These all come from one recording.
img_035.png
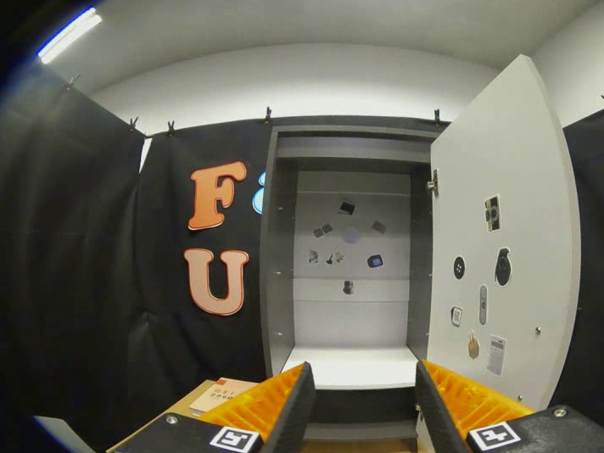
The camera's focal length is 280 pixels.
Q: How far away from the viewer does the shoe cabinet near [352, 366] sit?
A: 0.578m
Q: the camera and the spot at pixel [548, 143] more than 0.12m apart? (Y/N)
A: Y
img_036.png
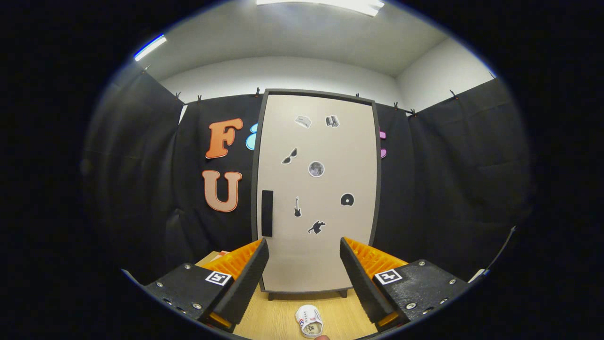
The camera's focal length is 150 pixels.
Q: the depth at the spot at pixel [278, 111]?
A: 0.450m
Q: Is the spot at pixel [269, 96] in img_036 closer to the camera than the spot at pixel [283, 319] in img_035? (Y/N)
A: Y
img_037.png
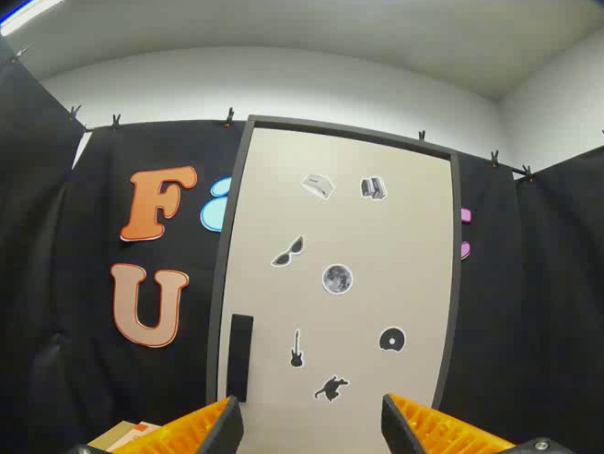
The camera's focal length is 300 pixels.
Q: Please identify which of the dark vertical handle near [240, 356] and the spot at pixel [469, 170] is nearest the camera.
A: the dark vertical handle near [240, 356]
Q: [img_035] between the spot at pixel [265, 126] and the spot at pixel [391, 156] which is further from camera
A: the spot at pixel [265, 126]
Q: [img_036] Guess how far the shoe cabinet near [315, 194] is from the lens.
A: 0.441m
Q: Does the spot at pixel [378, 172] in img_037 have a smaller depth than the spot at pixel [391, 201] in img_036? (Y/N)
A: Y
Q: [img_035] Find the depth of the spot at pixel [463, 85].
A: 1.290m
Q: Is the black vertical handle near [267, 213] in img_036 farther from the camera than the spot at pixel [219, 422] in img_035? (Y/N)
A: Y
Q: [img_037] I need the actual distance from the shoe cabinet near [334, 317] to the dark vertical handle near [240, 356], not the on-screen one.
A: 0.157m
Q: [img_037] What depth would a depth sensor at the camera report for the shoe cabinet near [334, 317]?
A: 0.428m
